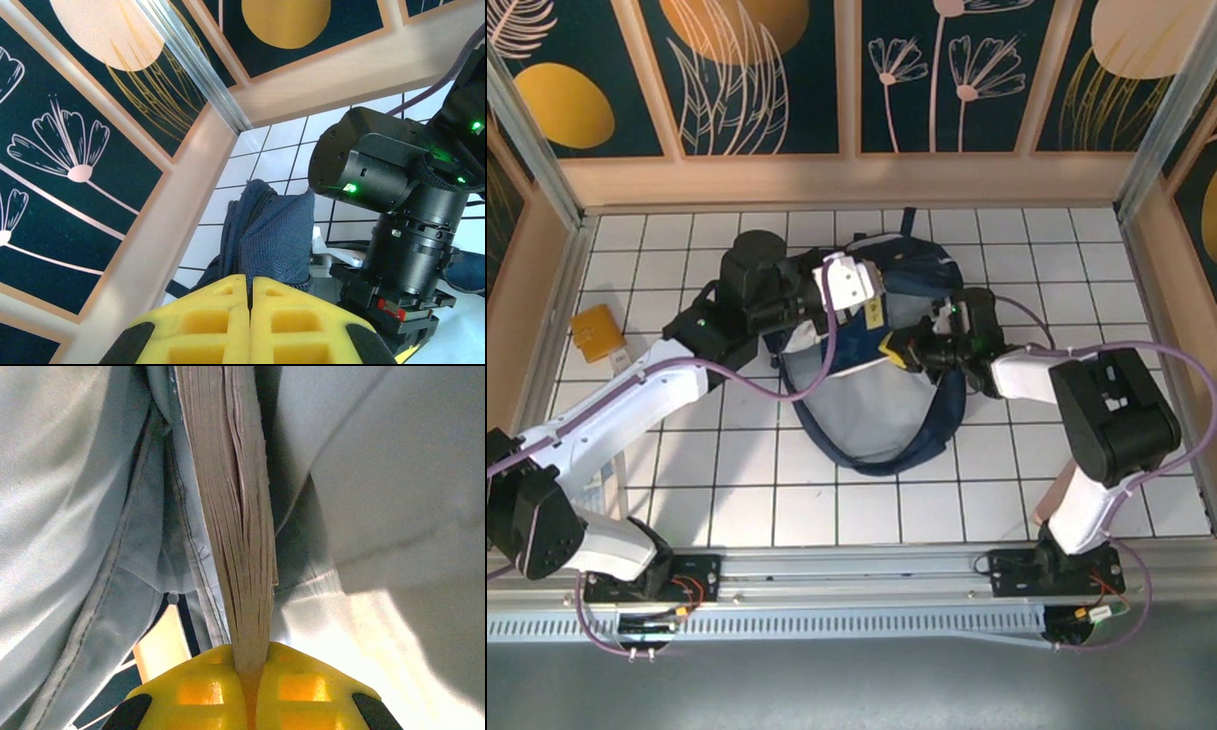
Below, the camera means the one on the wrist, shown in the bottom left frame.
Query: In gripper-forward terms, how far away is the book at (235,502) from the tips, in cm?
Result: 1.0 cm
